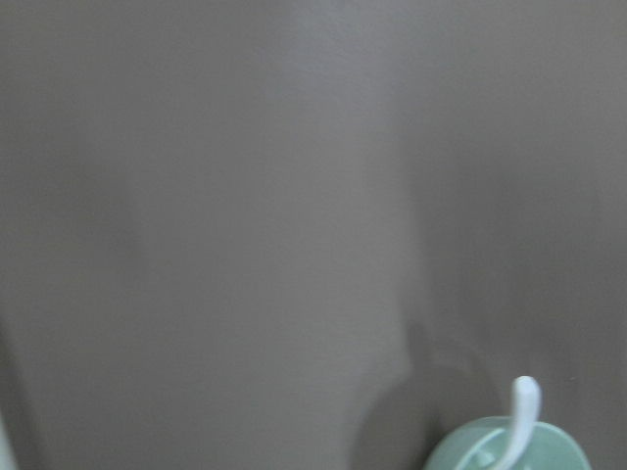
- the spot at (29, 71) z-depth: 9.3 inches
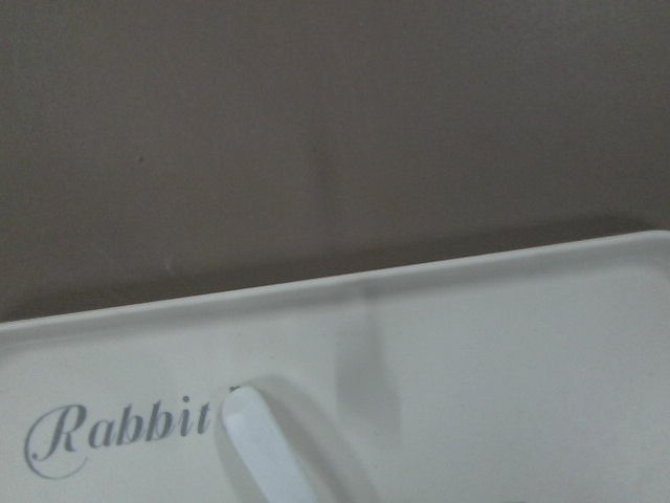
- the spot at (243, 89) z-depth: 7.4 inches
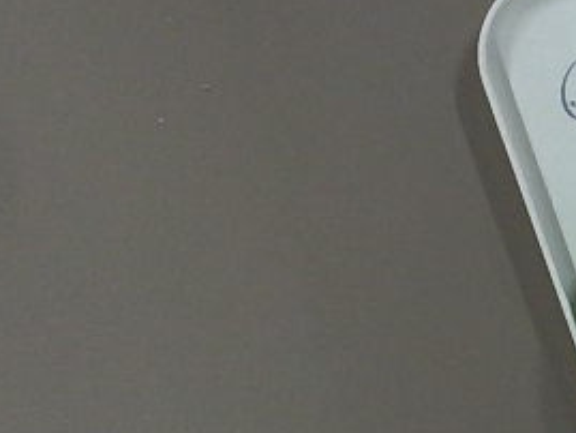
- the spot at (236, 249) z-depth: 15.4 inches
